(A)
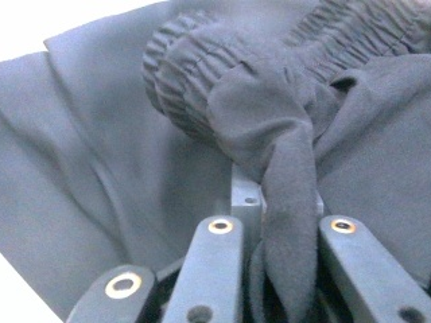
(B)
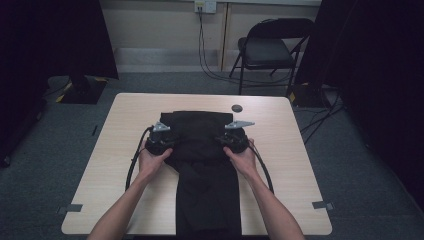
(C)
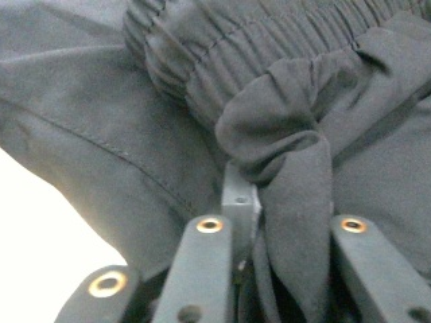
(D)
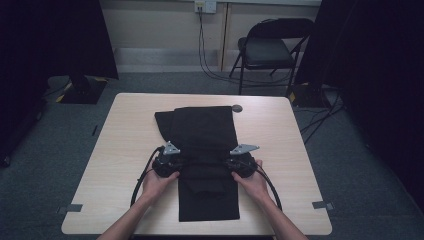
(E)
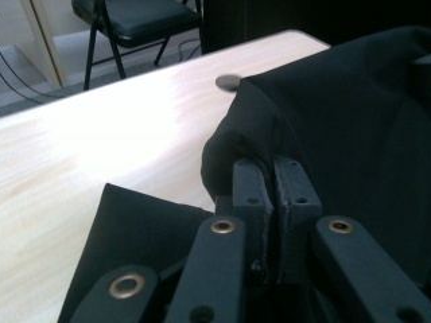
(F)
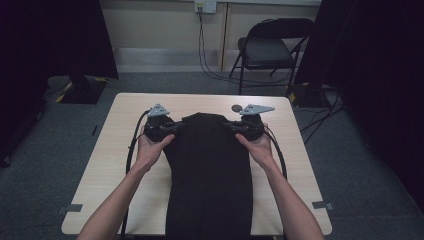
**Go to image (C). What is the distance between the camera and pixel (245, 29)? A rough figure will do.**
~114 millimetres

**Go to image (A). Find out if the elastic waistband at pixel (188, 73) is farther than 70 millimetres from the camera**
yes

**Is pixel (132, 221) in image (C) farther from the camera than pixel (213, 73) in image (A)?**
yes

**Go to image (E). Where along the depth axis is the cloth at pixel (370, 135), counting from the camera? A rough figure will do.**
~162 millimetres

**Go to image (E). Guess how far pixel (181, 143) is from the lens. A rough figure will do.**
~332 millimetres

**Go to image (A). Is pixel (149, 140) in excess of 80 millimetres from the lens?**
yes

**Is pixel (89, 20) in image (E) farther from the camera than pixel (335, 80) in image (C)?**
yes

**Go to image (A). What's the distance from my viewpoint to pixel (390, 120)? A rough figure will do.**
~132 millimetres

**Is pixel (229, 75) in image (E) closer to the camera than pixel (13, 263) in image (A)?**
no

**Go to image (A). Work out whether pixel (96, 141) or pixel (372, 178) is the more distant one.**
pixel (96, 141)

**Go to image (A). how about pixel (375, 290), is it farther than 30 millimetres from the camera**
yes

